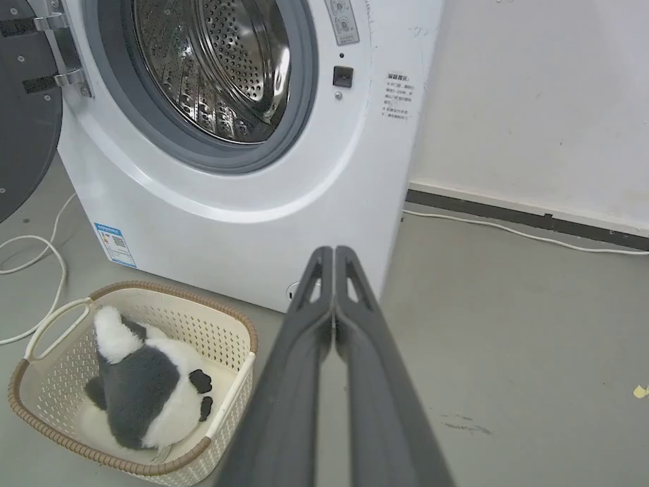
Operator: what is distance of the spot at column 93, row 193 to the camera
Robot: Somewhere near 64.6 centimetres.
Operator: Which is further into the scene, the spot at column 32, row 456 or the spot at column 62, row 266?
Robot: I think the spot at column 62, row 266.
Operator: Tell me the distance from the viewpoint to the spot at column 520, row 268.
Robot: Its depth is about 86.9 centimetres.
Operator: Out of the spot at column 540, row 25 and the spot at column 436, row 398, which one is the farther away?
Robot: Farther: the spot at column 540, row 25
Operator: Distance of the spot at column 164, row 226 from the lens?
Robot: Roughly 63.8 centimetres.
